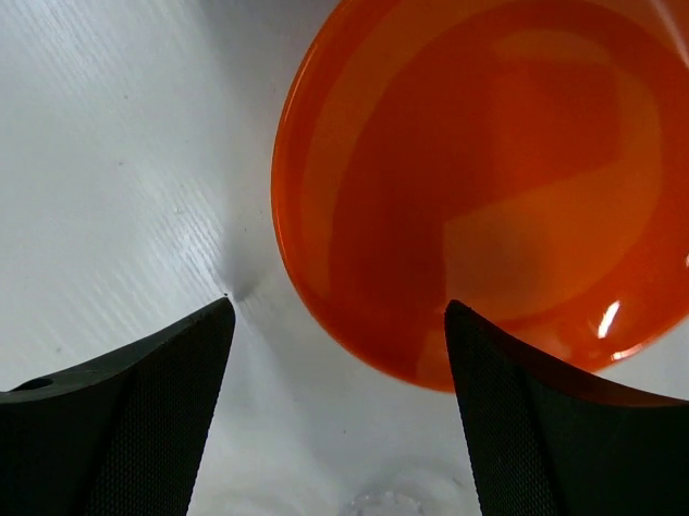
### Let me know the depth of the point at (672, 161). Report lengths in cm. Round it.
About 13 cm.

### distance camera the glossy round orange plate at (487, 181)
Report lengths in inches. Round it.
About 5 in.

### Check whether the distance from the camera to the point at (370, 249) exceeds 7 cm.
Yes.

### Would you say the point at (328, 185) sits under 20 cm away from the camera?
Yes.

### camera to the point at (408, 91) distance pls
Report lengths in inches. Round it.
About 5 in.

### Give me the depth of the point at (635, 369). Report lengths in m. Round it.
About 0.18 m.

